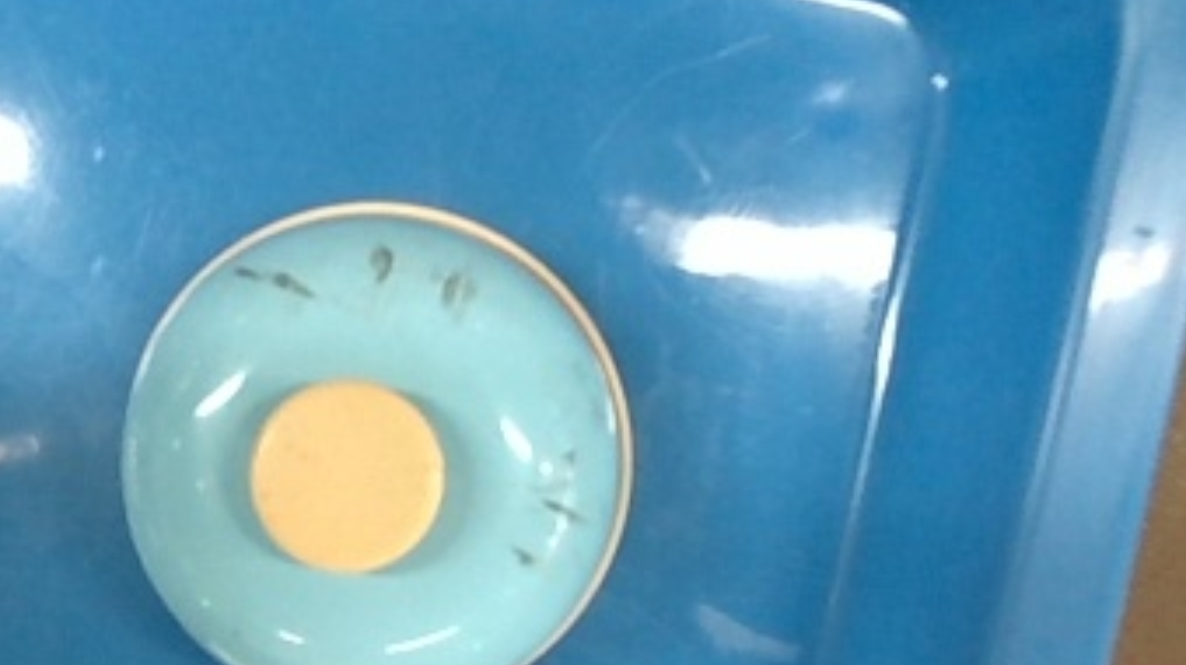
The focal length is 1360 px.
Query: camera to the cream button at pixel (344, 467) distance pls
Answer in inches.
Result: That's 6 inches.
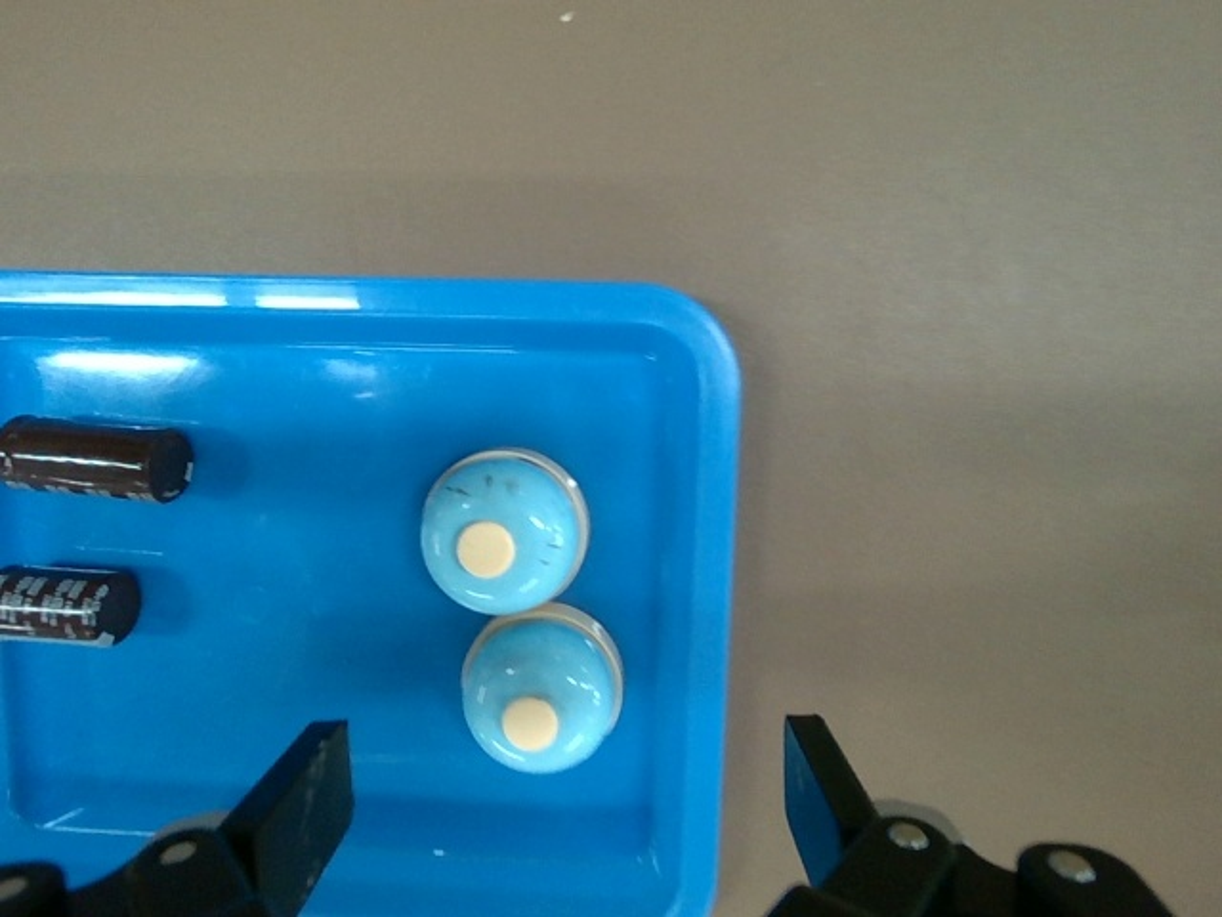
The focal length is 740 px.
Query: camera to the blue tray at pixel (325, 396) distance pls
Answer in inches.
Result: That's 12 inches.
